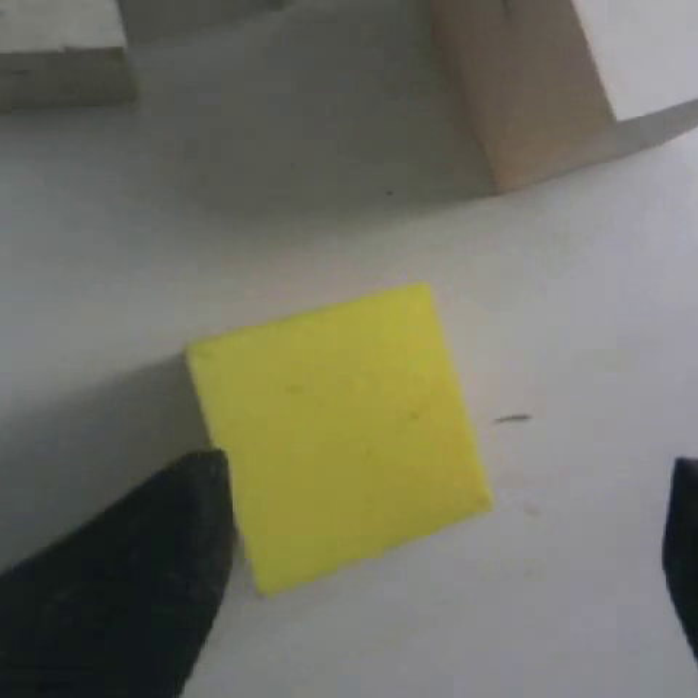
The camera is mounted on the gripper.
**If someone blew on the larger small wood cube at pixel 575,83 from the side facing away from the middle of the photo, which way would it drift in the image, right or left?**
left

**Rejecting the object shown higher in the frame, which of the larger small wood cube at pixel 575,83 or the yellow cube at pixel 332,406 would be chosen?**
the yellow cube

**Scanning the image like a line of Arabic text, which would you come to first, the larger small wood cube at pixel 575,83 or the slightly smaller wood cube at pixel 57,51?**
the larger small wood cube

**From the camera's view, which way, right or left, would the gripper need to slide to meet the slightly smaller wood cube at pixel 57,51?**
left

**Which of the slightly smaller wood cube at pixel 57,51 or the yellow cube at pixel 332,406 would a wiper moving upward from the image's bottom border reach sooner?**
the yellow cube

